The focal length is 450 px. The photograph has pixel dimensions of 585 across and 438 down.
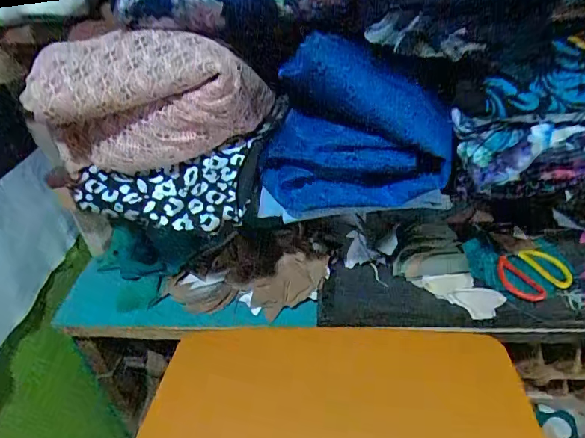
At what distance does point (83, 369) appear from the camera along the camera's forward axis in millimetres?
968

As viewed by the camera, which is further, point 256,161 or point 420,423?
point 256,161

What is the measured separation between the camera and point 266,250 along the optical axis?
0.891 m

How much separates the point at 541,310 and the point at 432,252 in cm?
20.2

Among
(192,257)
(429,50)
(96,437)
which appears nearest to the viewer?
(429,50)

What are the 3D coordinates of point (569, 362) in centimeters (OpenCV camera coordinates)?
(54.6, 28.2, 88.8)

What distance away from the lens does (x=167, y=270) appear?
898 millimetres

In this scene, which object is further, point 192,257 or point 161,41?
point 192,257

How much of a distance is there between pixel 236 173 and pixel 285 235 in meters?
0.264

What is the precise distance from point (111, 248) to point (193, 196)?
0.408 metres

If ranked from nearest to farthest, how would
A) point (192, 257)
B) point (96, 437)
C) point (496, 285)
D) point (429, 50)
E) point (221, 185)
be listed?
point (429, 50) → point (221, 185) → point (496, 285) → point (192, 257) → point (96, 437)

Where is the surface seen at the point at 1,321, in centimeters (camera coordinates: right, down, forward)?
(-49.3, 17.4, 76.4)

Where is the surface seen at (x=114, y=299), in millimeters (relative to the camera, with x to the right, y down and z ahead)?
(-347, 157, 880)

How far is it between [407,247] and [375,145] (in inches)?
12.88

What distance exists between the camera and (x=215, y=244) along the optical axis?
87.1 cm

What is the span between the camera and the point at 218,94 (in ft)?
1.867

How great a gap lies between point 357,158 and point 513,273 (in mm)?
415

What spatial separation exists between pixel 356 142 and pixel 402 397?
344 millimetres

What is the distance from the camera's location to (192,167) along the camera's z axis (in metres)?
0.680

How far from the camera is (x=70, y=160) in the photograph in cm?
67.4

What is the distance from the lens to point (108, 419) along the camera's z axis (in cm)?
101.7

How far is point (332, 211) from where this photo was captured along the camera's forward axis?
0.669 m
